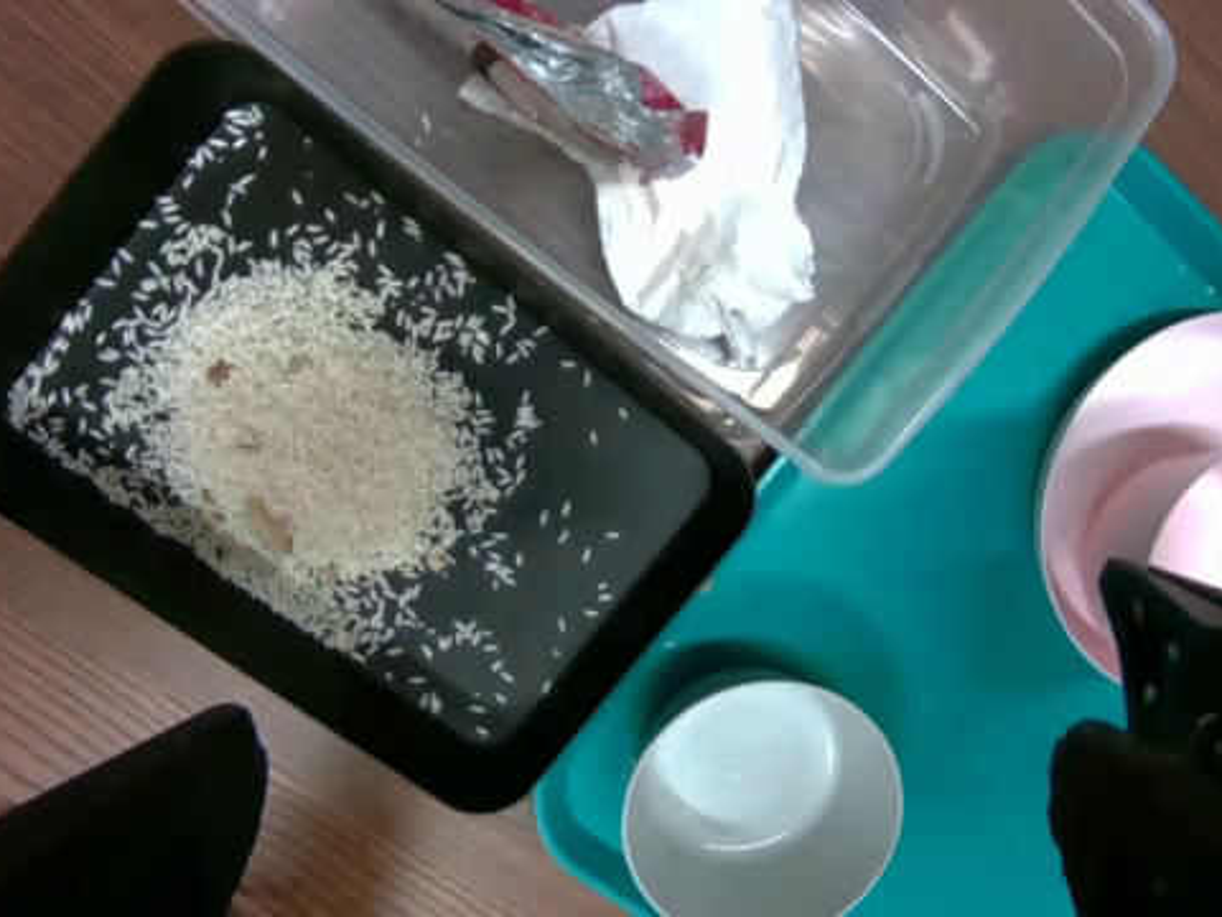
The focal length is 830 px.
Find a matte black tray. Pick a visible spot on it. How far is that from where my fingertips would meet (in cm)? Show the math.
Where the fingertips would meet: at (654, 754), depth ~ 9.5 cm
Matte black tray: at (655, 485), depth ~ 36.6 cm
Ahead = object depth - fingertip depth = 36.6 - 9.5 = 27.1 cm
Right of the fingertips ~ -0.2 cm
Down from the fingertips ~ -2.3 cm
Straight-line distance = sqrt(ahead**2 + right**2 + down**2) = sqrt(27.1**2 + (-0.2)**2 + (-2.3)**2) = 27.2 cm
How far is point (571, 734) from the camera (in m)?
0.367
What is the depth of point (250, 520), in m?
0.343
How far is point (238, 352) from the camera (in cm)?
33.2
